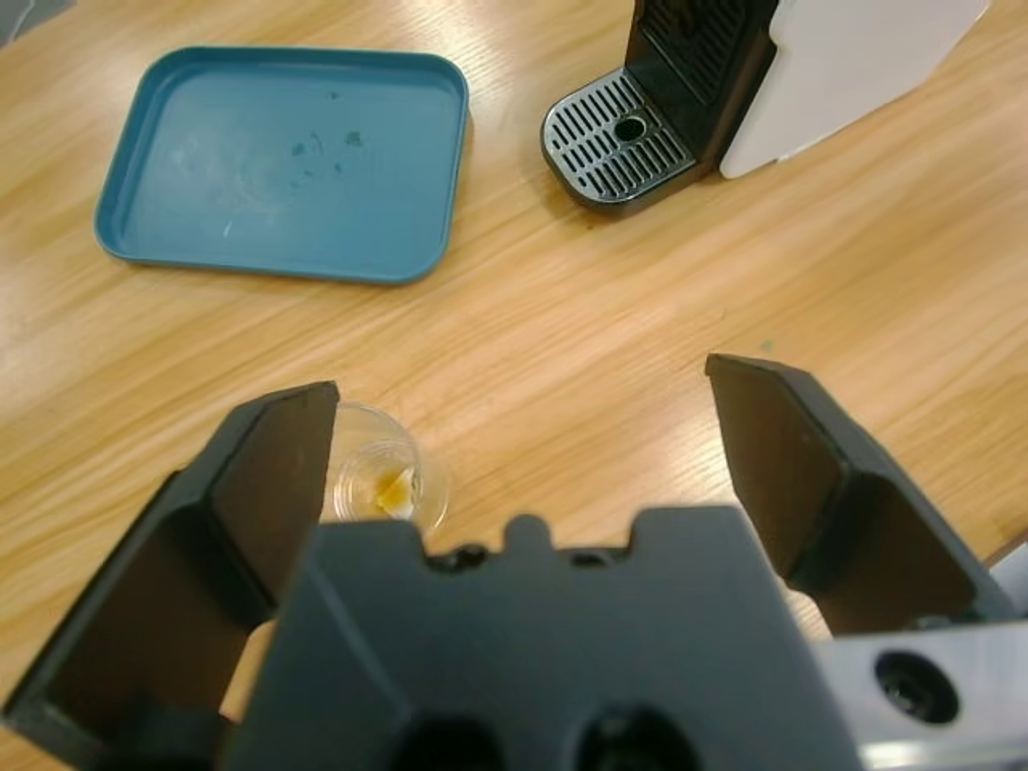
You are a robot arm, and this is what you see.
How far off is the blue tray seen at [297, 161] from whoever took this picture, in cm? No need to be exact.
approximately 33 cm
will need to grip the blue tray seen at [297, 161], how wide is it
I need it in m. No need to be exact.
approximately 0.24 m
